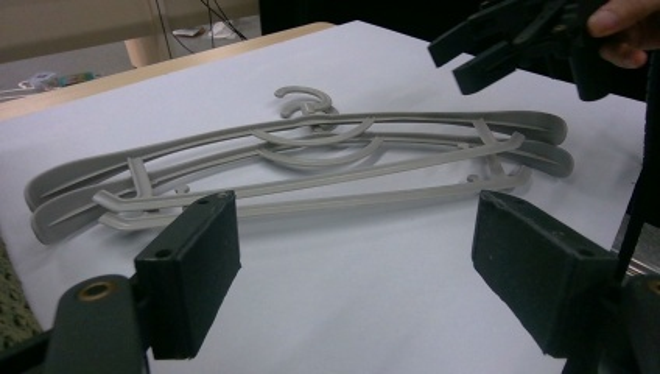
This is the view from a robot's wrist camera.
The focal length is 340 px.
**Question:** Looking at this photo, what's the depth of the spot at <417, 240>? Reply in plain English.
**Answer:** The spot at <417, 240> sits about 25.7 cm away.

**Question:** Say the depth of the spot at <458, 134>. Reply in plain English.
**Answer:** Somewhere near 36.4 cm.

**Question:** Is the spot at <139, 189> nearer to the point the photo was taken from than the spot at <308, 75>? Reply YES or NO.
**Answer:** YES

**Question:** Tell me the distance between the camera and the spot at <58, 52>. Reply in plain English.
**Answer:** Somewhere near 140.3 cm.

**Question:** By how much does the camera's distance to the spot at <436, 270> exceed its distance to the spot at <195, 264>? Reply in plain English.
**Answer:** That's about 16.6 cm.

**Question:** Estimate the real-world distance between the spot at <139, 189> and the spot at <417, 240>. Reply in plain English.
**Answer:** Approximately 21.3 cm.

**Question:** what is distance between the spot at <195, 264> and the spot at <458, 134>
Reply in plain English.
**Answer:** Looks like 34.4 cm.

